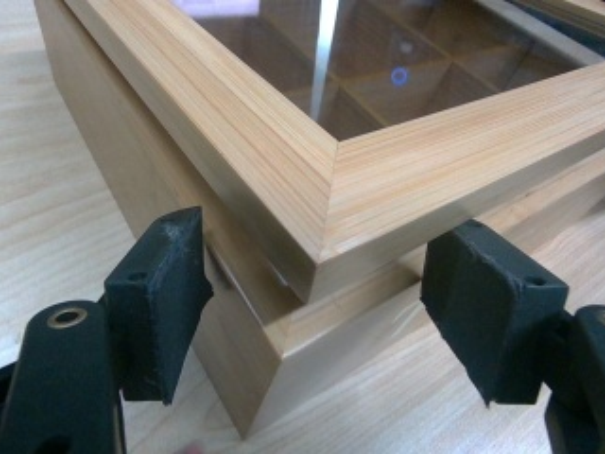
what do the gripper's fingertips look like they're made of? they look like they're made of a dark, rubbery or foam-like material.
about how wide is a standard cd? a standard cd is 12 centimeters across.
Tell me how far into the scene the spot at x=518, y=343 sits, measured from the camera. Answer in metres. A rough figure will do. I'd estimate 0.07 meters.
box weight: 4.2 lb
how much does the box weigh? it weighs 4.2 lb.
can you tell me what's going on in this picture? a gripper with two dark fingers is positioned around the corner of a wooden box with a clear-topped lid and divided compartments inside, sitting on a pale wood-grain surface.
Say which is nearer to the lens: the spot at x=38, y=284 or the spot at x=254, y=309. The spot at x=254, y=309, it seems.
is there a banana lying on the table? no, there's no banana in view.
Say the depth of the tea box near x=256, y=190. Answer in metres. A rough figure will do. About 0.07 meters.
